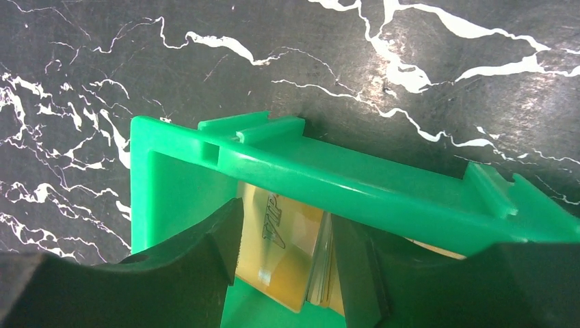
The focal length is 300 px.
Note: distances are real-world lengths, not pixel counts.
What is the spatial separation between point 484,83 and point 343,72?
0.205ft

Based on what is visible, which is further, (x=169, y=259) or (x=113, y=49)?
(x=113, y=49)

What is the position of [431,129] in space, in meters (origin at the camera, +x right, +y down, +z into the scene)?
(0.066, -0.018, 0.139)

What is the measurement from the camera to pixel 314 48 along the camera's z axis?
0.151 metres

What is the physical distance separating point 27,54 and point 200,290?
0.282 meters

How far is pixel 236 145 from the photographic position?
0.342ft

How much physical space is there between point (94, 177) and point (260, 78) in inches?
6.88

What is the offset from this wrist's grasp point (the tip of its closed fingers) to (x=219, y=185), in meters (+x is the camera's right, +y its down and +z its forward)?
(-0.029, -0.008, 0.006)

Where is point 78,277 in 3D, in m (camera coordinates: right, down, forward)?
(-0.027, 0.014, 0.038)

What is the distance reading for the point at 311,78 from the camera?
15.5 cm

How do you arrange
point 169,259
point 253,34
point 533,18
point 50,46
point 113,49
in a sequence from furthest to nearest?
point 50,46, point 113,49, point 253,34, point 533,18, point 169,259

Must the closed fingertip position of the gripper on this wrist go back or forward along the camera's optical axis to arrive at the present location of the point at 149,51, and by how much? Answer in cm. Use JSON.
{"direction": "forward", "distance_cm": 4.2}

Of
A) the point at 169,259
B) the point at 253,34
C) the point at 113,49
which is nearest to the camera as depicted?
the point at 169,259

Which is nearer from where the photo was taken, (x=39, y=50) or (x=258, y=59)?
(x=258, y=59)

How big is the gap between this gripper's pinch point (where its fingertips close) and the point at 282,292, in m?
0.054

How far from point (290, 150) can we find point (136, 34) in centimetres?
14.4

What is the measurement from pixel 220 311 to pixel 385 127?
10.9 centimetres

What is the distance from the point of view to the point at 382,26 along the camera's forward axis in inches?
5.38

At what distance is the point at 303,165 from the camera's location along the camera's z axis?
0.323ft

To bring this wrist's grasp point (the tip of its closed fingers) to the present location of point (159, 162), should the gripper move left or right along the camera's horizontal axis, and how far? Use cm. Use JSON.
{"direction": "left", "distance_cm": 4.6}

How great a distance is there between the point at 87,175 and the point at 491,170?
0.284 metres

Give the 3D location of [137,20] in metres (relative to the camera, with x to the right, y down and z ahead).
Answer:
(-0.099, -0.094, 0.189)

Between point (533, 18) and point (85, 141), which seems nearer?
point (533, 18)

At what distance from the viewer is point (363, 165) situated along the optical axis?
131mm

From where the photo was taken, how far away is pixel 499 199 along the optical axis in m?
0.094

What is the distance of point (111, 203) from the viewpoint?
0.244 metres

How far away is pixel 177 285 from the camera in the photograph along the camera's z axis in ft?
0.200
